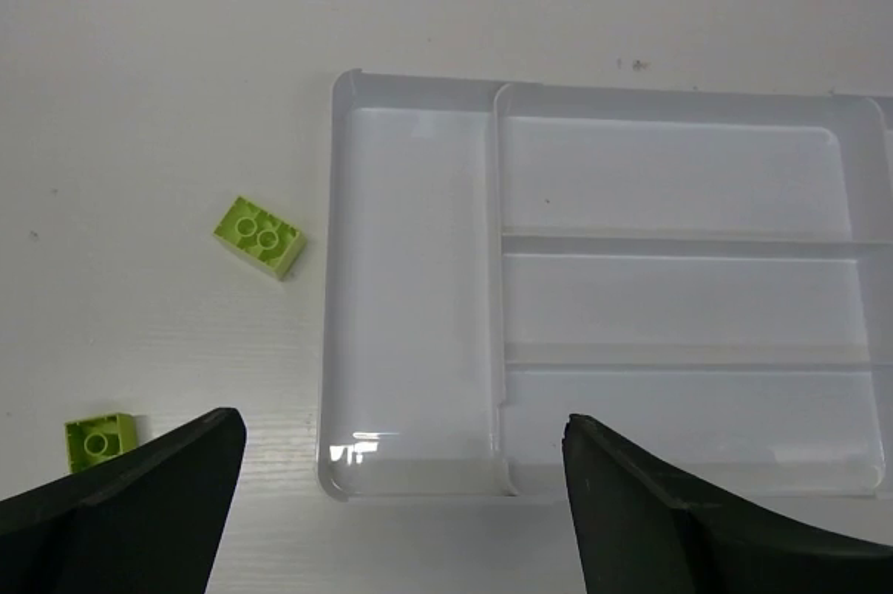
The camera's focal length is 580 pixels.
Camera's-eye view: which sideways move, left or right, would risk hitting the lime green brick at (250, 232)?
Answer:
Left.
In the camera image, does the lime green brick at (250, 232) fail to be on the gripper's right?
Answer:
Yes.
